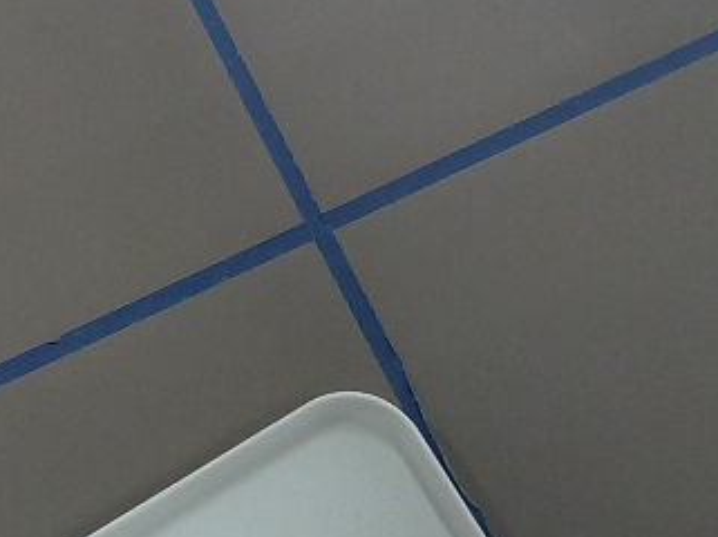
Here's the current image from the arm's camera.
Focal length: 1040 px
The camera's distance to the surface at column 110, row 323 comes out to 47.5 centimetres.
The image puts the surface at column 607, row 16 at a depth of 53.2 centimetres.
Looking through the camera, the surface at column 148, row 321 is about 47.6 centimetres away.
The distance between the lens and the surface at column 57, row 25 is 51.9 centimetres.
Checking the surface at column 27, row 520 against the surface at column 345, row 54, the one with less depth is the surface at column 27, row 520.
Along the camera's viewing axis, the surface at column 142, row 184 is 49.6 centimetres out.
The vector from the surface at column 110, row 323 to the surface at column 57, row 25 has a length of 16.1 centimetres.
